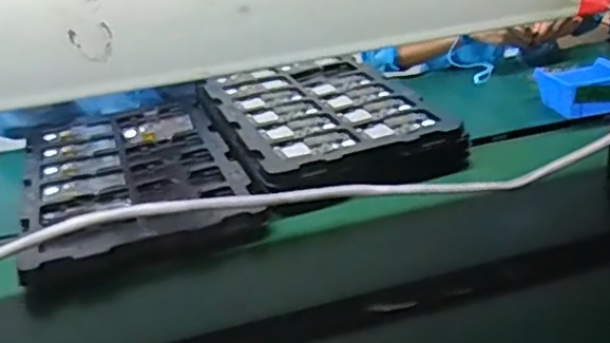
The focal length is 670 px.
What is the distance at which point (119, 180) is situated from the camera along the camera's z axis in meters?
1.067

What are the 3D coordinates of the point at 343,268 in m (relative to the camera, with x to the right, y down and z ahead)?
(0.058, 0.146, 1.001)

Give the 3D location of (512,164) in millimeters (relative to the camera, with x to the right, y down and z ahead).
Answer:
(315, -11, 1010)

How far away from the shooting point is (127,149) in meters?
1.177

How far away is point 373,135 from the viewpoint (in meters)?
1.046

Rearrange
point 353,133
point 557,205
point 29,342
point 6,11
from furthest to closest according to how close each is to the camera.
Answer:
1. point 353,133
2. point 557,205
3. point 29,342
4. point 6,11

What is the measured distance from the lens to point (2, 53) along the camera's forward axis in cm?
24.0

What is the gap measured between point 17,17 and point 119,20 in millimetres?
34

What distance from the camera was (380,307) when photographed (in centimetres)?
76.2

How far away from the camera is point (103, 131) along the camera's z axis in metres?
1.256

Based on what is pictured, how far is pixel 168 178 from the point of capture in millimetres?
1067

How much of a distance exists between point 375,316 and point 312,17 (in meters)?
0.546

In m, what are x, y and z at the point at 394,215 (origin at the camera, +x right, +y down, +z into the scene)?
(0.133, 0.066, 0.990)

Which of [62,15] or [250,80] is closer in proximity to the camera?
[62,15]

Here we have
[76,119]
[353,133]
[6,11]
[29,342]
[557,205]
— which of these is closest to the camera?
[6,11]

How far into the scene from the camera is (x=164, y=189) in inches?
40.98

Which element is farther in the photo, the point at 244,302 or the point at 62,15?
the point at 244,302

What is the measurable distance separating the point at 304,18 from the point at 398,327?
536 mm

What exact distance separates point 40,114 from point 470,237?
868 millimetres

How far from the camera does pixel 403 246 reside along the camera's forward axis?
1004 mm

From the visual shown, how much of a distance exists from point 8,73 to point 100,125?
3.529 feet

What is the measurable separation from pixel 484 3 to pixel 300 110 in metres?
0.890

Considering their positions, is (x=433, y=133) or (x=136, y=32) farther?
(x=433, y=133)
